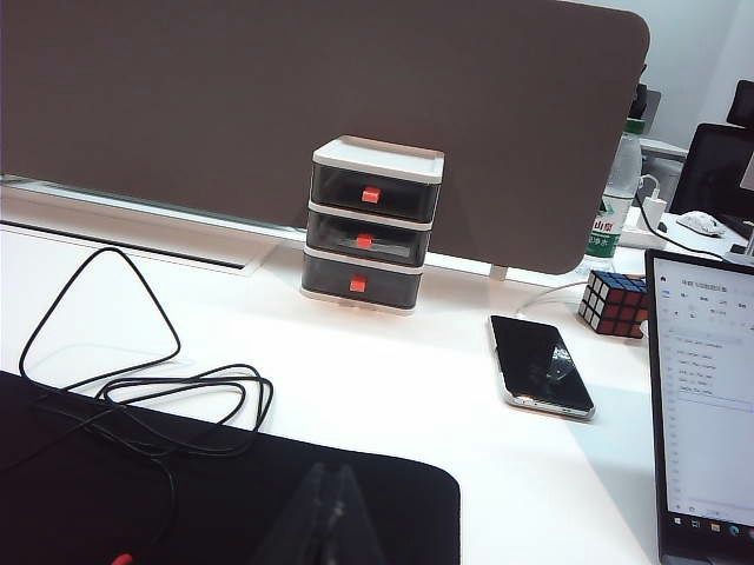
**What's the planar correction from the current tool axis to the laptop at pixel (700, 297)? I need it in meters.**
Right by 0.226 meters; down by 0.126 meters.

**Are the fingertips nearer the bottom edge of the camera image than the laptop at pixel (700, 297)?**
Yes.

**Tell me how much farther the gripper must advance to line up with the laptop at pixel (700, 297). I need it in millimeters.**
Approx. 259 millimeters.

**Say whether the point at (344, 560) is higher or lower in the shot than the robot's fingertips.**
Lower.

